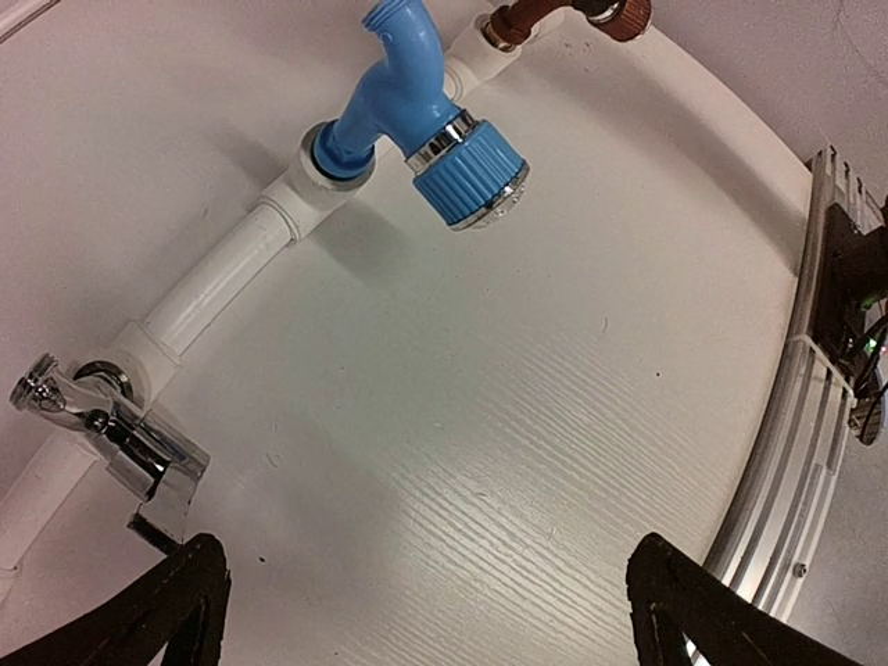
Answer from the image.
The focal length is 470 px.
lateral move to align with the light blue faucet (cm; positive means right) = 1
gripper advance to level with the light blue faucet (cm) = 10
